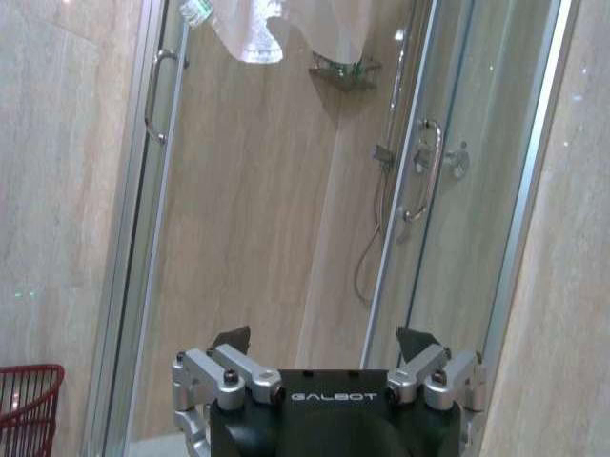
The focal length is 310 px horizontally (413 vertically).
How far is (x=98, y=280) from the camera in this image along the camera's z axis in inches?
41.29

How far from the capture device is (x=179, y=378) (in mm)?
155

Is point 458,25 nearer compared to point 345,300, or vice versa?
point 458,25

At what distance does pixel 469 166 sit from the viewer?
888 millimetres

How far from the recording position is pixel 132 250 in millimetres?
741

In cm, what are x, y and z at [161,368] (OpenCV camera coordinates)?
(-57.7, 40.1, 121.1)

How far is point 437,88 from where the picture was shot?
606 mm

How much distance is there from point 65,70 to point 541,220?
1.36m

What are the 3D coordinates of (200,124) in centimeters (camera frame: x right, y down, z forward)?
(-41.0, -31.1, 117.6)

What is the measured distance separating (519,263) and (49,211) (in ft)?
4.45

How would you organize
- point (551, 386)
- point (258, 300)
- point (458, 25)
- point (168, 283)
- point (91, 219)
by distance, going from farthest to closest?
point (258, 300), point (168, 283), point (91, 219), point (551, 386), point (458, 25)

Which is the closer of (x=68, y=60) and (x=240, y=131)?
(x=68, y=60)

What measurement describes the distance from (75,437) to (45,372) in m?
0.21

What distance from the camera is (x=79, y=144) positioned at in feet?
3.20

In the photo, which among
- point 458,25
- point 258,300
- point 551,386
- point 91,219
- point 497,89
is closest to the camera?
point 458,25

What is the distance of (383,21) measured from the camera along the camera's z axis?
1.36 meters

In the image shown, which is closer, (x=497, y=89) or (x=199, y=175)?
(x=497, y=89)

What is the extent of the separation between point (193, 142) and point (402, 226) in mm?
864

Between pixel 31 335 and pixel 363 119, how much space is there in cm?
135.6

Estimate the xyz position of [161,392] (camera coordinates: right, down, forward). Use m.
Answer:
(-0.583, 0.476, 1.222)

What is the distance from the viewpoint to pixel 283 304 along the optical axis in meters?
1.48

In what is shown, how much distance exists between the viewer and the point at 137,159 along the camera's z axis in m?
0.97

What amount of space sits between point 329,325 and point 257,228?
0.45m
